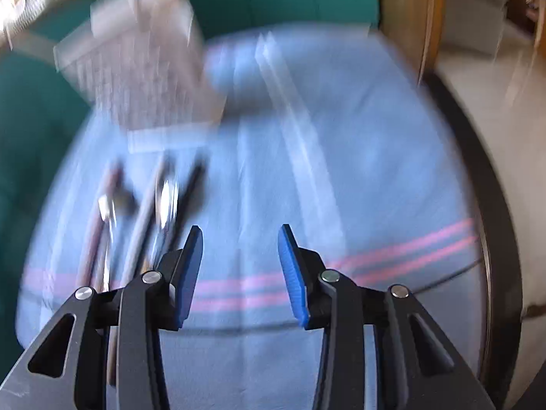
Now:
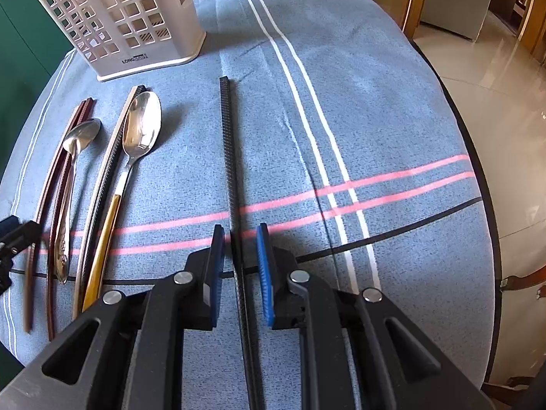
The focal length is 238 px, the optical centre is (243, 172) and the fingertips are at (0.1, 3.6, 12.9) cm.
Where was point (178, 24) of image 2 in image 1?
[196, 97]
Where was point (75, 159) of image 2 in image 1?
[110, 219]
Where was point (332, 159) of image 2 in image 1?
[335, 236]
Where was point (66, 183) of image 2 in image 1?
[104, 240]
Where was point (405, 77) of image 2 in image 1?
[411, 144]
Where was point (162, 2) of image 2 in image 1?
[180, 78]
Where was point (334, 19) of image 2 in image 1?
[347, 81]
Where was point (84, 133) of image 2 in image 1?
[118, 194]
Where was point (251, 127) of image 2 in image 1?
[265, 203]
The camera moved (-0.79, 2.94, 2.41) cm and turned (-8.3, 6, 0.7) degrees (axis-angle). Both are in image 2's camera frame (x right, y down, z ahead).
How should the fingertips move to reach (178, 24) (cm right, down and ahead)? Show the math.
Match in image 1: (196, 97)
Lens distortion: too large to triangulate
Depth by eye ≈ 18.1 cm
Right of the camera ≈ -6.0 cm
Down from the camera ≈ -13.4 cm
Offset = (right, down, depth) - fingertips = (-6.0, -13.4, 18.1) - (0.1, 3.6, 12.9) = (-6.1, -17.0, 5.2) cm
Between the fingers? no
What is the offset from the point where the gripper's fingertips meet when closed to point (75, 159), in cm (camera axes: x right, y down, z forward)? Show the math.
Match in image 1: (110, 219)
Lens distortion: too large to triangulate
Depth by eye ≈ 17.0 cm
Right of the camera ≈ -14.8 cm
Down from the camera ≈ -1.1 cm
Offset = (right, down, depth) - fingertips = (-14.8, -1.1, 17.0) - (0.1, 3.6, 12.9) = (-14.9, -4.7, 4.1) cm
Between the fingers? no
